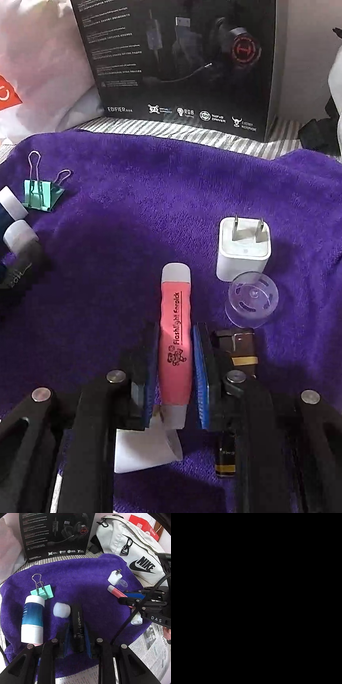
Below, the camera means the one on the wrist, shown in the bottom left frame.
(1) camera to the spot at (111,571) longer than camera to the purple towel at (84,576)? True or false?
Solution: true
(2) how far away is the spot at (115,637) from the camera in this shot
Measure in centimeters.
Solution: 13.3 centimeters from the camera.
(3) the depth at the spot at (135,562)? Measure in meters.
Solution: Looks like 0.233 meters.
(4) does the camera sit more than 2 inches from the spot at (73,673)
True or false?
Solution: true
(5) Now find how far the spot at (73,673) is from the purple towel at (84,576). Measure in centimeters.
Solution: Roughly 20.4 centimeters in a straight line.
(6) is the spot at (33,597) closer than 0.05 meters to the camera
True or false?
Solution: false
